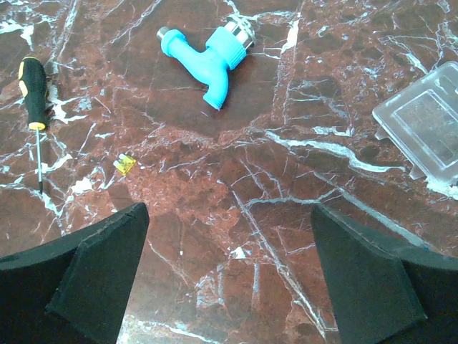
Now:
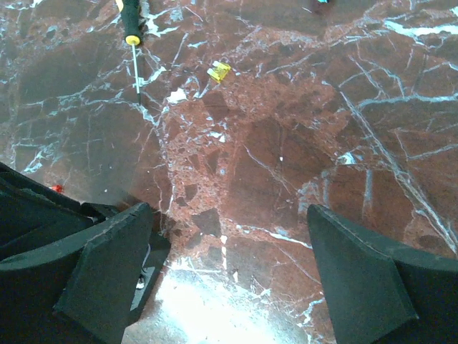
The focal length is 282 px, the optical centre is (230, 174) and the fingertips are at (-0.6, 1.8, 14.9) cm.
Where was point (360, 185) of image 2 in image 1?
[249, 278]
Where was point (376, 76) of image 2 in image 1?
[261, 178]
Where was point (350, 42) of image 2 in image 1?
[239, 146]
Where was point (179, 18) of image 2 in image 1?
[88, 107]
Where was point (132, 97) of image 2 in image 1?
[33, 183]
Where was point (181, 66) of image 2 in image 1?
[87, 155]
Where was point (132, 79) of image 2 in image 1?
[35, 164]
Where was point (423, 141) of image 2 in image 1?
[297, 238]
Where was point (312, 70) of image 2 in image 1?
[208, 169]
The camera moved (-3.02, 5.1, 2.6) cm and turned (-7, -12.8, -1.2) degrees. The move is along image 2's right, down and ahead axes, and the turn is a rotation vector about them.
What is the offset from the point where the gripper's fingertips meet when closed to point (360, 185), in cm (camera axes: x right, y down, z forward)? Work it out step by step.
Same point in image 1: (249, 278)
Lens distortion: small
With the camera's turn undone = (249, 278) rotated by (7, 12.8, 1.2) degrees = (311, 245)
Disparity in y = 245 - 185 = 60 px
Pixels from centre = 245 - 174 = 71 px
Depth = (focal length * move down - pixels from centre * move ahead) / disparity = (282 * 5.1 - 71 * 2.6) / 60 = (1438.2 - 184.6) / 60 = 1253.6 / 60 = 20.9 cm
Right of the camera = (x - centre x) * depth / focal length = (360 - 230) * 20.9 / 282 = 9.6 cm
Down from the camera = (y - centre y) * depth / focal length = (185 - 174) * 20.9 / 282 = 0.8 cm
Offset = (right, down, depth) - fingertips = (9.6, 0.8, 20.9) - (-0.6, 1.8, 14.9) = (10.2, -1.0, 6.0) cm
Between the fingers? no
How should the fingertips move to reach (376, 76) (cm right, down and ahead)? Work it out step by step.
Same point in image 1: (261, 178)
Lens distortion: small
With the camera's turn undone = (261, 178) rotated by (7, 12.8, 1.2) degrees = (328, 144)
Disparity in y = 144 - 76 = 68 px
Pixels from centre = 144 - 174 = -30 px
Depth = (focal length * move down - pixels from centre * move ahead) / disparity = (282 * 5.1 - (-30) * 2.6) / 68 = (1438.2 - (-78)) / 68 = 1516.2 / 68 = 22.3 cm
Right of the camera ≈ 11.6 cm
Down from the camera ≈ -7.9 cm
Offset = (right, down, depth) - fingertips = (11.6, -7.9, 22.3) - (-0.6, 1.8, 14.9) = (12.2, -9.7, 7.4) cm
Between the fingers? no
